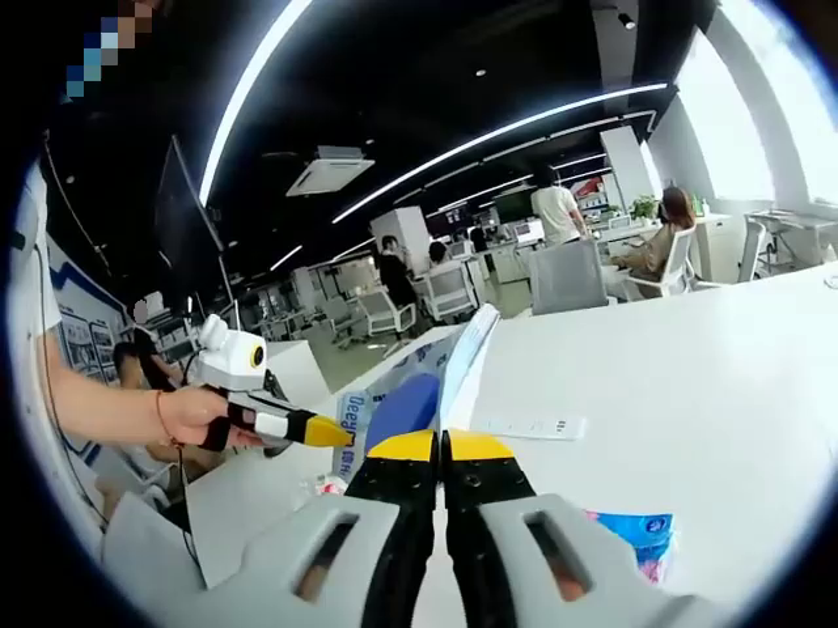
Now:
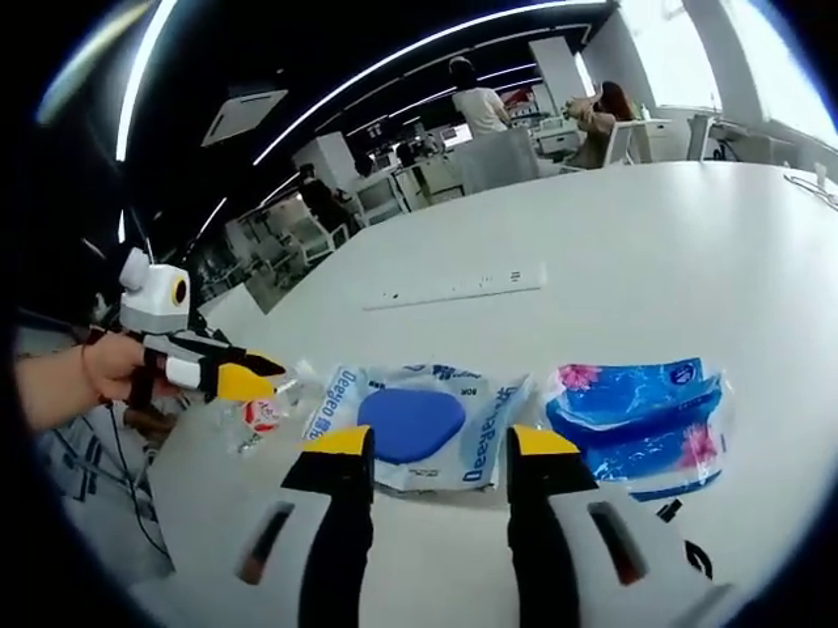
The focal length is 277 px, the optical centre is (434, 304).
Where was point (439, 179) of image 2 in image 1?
[508, 270]
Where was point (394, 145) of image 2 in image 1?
[469, 228]
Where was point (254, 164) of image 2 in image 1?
[333, 222]
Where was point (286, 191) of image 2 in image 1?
[359, 252]
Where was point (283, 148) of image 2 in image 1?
[363, 213]
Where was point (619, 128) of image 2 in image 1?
[680, 238]
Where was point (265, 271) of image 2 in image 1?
[326, 325]
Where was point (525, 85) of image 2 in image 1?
[596, 175]
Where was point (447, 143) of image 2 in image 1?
[520, 238]
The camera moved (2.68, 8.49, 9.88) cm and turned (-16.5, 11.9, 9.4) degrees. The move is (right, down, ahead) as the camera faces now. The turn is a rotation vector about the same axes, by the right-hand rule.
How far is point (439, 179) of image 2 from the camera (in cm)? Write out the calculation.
In image 1: (508, 270)
Lens distortion: too large to triangulate
Depth ≈ 487.4 cm
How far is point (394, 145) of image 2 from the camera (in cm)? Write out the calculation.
In image 1: (469, 228)
Lens distortion: too large to triangulate
Depth ≈ 326.5 cm
